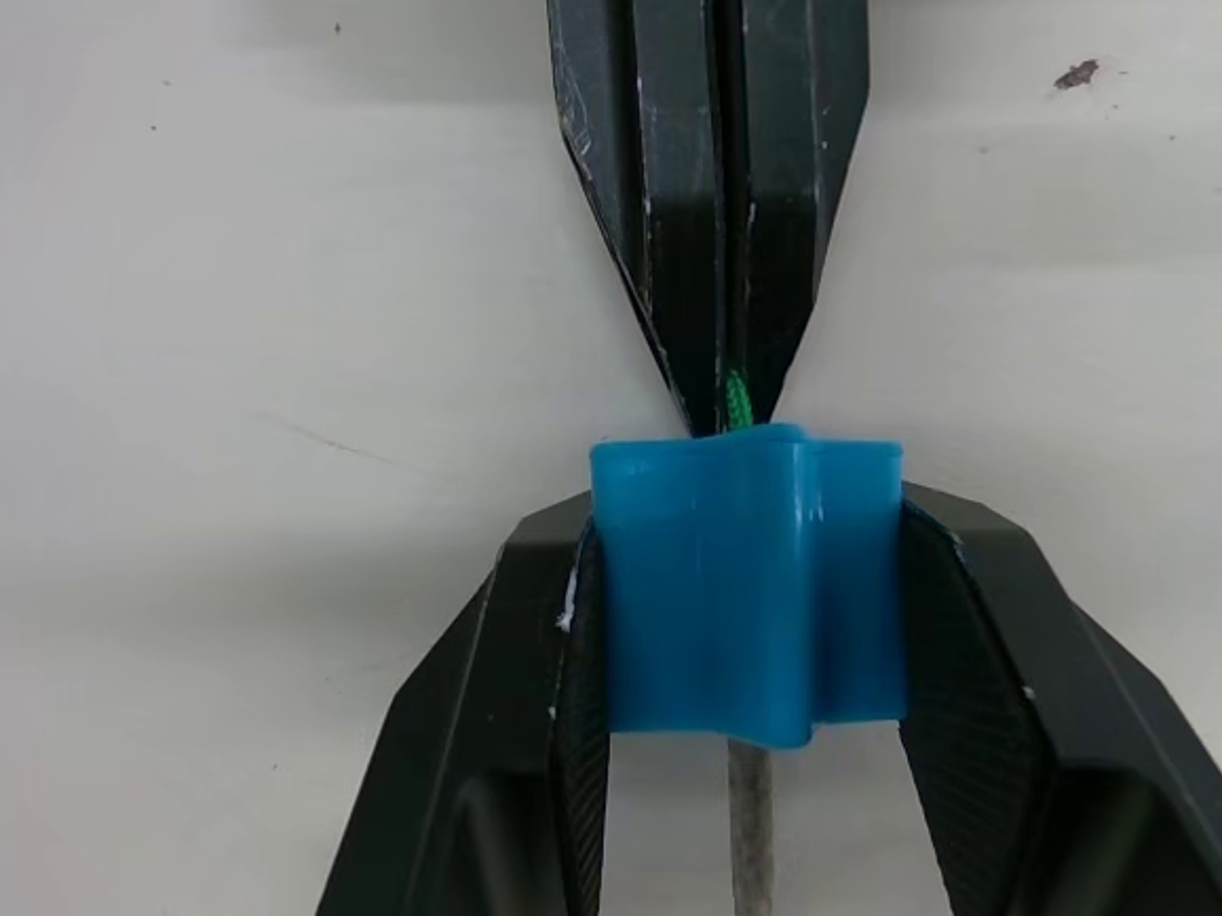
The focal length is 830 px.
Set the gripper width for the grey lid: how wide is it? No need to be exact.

grey lid not visible

Can the camera see the block right now? Write 1 for yes and 0 for no.

1

